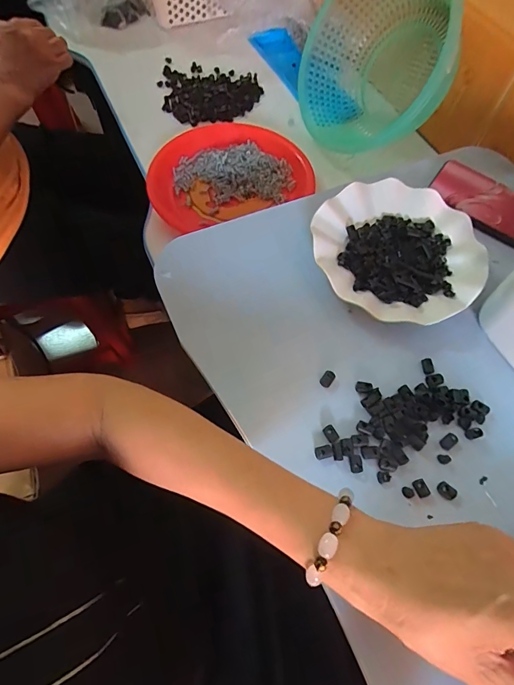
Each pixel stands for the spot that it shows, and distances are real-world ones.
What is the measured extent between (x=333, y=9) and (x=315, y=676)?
0.85 meters

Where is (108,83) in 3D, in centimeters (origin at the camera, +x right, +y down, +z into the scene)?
(-29.7, -51.8, 78.4)

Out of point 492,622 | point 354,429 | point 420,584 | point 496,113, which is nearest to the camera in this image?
point 492,622

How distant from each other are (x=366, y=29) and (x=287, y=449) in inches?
24.59

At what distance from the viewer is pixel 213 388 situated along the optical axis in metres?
0.38

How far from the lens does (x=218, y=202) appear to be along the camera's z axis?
1.809ft

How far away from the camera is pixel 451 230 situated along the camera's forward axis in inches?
17.35

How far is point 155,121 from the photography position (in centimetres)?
65.0

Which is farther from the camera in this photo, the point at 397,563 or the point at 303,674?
the point at 303,674

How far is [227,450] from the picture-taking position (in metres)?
0.29

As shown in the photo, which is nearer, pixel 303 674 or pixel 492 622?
pixel 492 622

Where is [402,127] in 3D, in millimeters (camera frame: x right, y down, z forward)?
(189, -278, 509)

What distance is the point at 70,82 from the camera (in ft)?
4.67

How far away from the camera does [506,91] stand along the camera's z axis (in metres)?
0.49

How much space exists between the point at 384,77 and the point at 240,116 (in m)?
0.23

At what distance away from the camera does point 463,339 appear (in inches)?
15.89

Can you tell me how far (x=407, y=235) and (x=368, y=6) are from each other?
37.8cm

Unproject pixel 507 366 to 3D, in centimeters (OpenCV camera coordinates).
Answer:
(25.1, 2.4, 39.3)

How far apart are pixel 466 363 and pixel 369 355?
97 millimetres

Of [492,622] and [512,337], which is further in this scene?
[512,337]

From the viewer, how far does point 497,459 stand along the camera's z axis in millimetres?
358

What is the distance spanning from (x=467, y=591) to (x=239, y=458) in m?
0.15

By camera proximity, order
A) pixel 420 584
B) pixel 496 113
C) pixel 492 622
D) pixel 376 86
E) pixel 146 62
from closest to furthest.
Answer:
1. pixel 492 622
2. pixel 420 584
3. pixel 496 113
4. pixel 376 86
5. pixel 146 62
